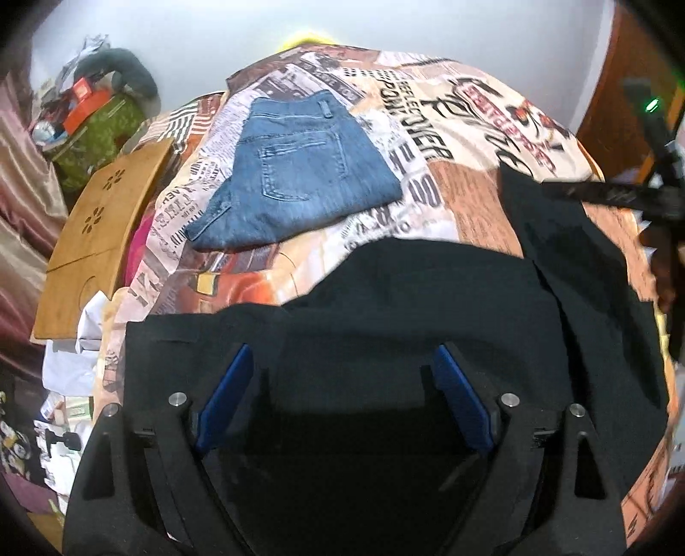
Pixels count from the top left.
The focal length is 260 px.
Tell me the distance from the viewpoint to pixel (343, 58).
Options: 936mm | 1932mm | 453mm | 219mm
453mm
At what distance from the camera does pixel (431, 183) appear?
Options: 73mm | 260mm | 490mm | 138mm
260mm
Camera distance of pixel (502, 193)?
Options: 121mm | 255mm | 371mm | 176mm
255mm
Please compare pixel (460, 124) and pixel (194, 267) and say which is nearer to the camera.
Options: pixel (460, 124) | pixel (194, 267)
pixel (194, 267)
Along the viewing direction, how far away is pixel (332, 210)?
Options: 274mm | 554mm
274mm
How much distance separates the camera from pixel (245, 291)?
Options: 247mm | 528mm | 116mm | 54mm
247mm
